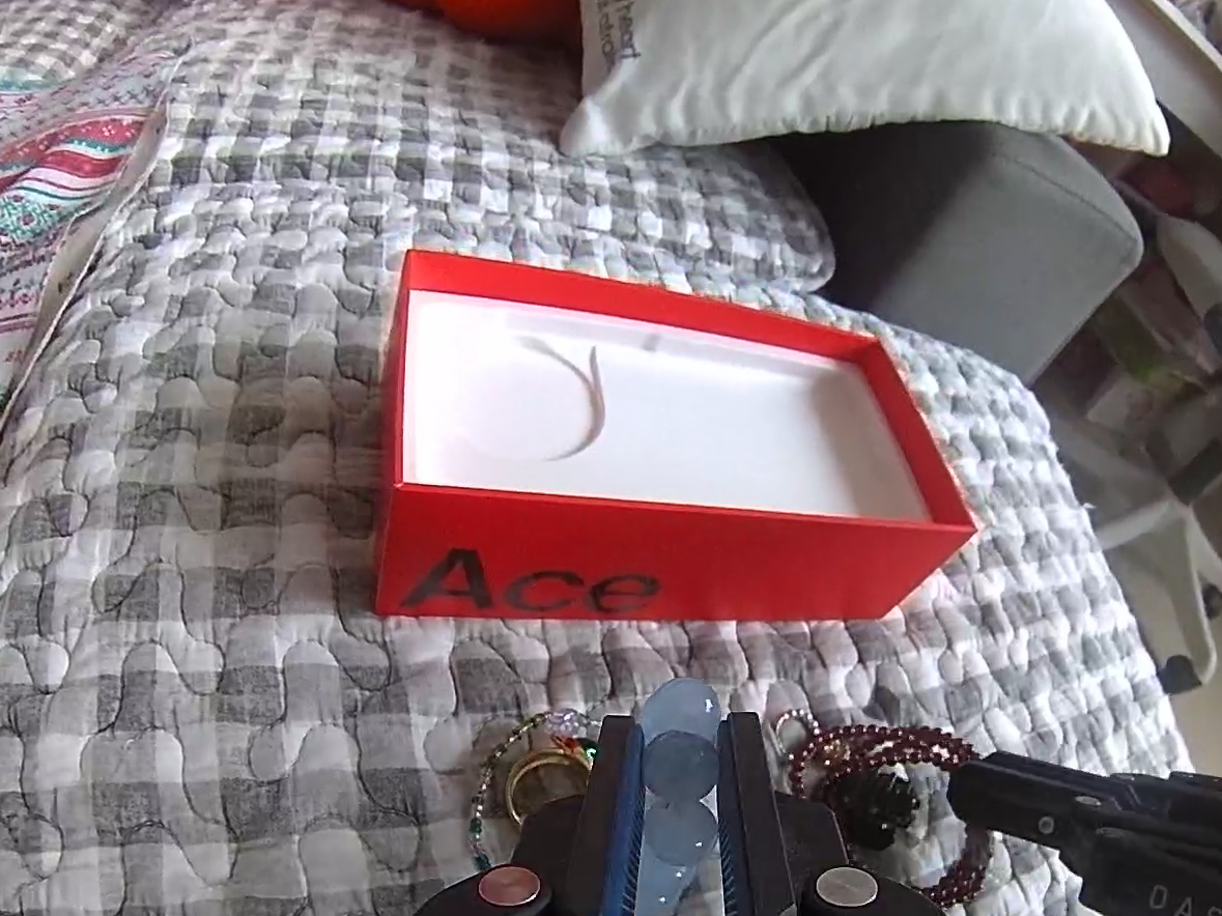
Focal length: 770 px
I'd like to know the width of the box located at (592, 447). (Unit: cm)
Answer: 10.9 centimetres.
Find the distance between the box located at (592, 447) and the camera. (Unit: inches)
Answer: 8.8 inches.
